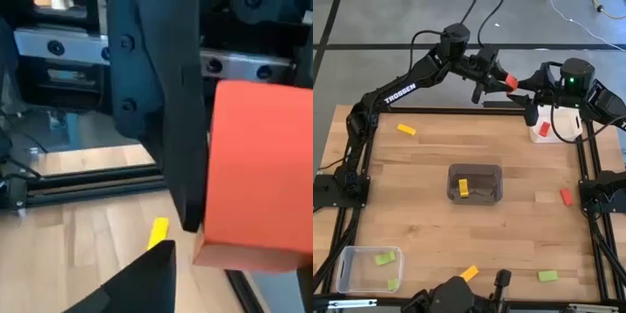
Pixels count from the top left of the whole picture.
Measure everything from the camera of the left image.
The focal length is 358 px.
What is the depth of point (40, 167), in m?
0.756
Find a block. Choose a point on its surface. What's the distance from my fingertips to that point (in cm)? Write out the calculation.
Where the fingertips would meet: pixel (245, 258), depth: about 10.9 cm
Block: pixel (267, 175), depth: about 8.9 cm
Ahead = object depth - fingertip depth = 8.9 - 10.9 = -2.0 cm
Right of the fingertips: about 0.4 cm
Down from the fingertips: about -2.4 cm
Total distance = sqrt(ahead^2 + right^2 + down^2) = sqrt((-2.0)^2 + 0.4^2 + (-2.4)^2) = 3.1 cm
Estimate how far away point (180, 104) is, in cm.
10.5
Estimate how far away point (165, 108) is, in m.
0.108
